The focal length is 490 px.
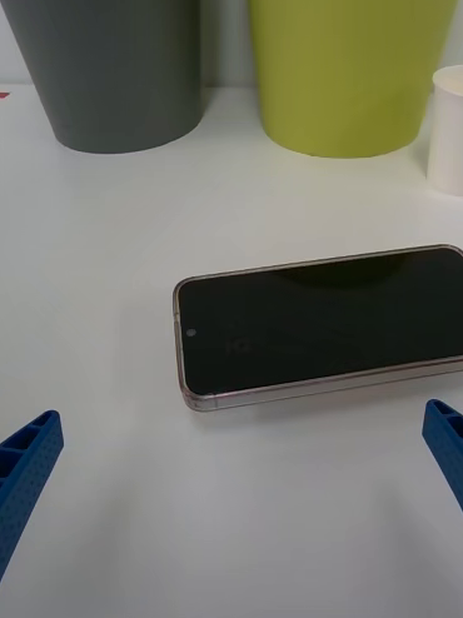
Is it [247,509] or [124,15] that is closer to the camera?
[247,509]

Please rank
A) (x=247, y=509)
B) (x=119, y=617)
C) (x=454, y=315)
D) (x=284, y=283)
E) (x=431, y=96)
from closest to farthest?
(x=119, y=617) → (x=247, y=509) → (x=454, y=315) → (x=284, y=283) → (x=431, y=96)

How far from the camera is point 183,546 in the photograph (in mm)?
207

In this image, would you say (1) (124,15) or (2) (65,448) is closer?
(2) (65,448)

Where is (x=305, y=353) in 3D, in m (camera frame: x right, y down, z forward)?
(0.034, 0.020, 0.225)

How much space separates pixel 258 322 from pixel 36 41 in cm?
33.0

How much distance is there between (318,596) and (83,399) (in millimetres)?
145

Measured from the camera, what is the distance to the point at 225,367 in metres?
0.223

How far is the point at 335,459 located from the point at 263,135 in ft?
1.133

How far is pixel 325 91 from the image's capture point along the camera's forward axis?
390 mm

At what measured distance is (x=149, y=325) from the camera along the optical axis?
29.7cm

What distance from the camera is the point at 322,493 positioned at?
0.716ft

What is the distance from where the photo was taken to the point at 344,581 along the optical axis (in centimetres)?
19.3

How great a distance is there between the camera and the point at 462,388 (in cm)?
25.1

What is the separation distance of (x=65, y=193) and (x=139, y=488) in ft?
0.920

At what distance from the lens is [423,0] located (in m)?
0.338

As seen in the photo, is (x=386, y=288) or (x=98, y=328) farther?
(x=98, y=328)

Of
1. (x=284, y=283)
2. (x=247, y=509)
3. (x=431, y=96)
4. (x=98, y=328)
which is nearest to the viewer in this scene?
(x=247, y=509)

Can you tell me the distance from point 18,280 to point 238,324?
0.583 feet

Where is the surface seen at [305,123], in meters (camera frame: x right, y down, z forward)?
(0.065, -0.163, 0.419)

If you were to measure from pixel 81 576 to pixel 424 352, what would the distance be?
172mm

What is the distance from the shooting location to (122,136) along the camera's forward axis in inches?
17.81

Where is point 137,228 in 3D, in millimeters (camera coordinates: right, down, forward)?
(-72, -62, 372)
